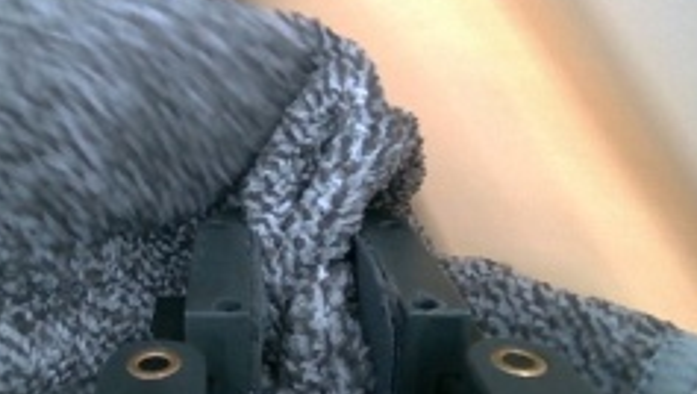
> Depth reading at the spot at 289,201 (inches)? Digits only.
3.7
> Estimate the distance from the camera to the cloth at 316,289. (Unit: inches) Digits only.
3.5
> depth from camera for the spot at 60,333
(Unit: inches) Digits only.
3.2
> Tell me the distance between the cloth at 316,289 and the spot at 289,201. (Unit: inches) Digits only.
0.5
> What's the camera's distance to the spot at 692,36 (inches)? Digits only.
6.7
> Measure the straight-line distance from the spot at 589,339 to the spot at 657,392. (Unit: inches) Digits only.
0.5
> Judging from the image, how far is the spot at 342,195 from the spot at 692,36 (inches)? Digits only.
4.7
